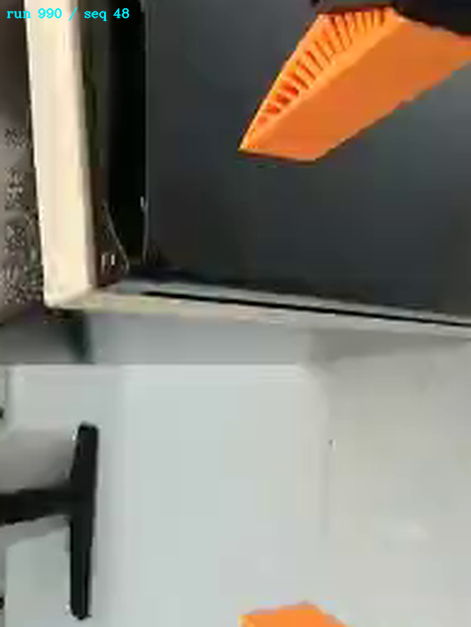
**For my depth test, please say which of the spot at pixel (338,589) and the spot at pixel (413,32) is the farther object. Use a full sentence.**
Of the spot at pixel (338,589) and the spot at pixel (413,32), the more distant from the viewpoint is the spot at pixel (338,589).

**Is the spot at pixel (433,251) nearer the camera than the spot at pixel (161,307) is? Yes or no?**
No.

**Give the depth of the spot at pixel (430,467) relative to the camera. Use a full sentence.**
In this image, the depth of the spot at pixel (430,467) is roughly 37.7 inches.

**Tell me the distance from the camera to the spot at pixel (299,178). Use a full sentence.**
In this image, the depth of the spot at pixel (299,178) is roughly 18.1 inches.

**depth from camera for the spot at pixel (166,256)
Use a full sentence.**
The z-distance from the camera to the spot at pixel (166,256) is 13.5 inches.

